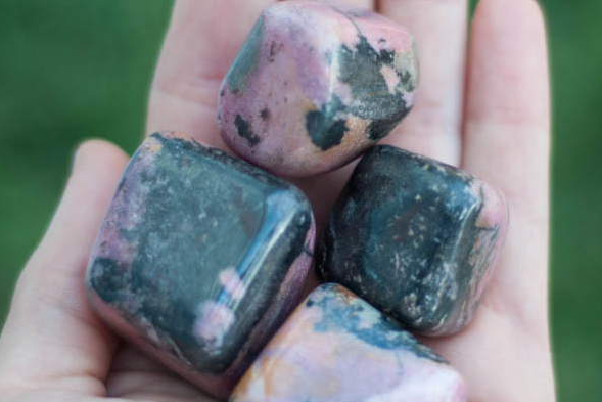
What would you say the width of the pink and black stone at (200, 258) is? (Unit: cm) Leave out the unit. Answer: 3.2
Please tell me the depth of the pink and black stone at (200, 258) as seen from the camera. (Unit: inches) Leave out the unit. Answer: 8.2
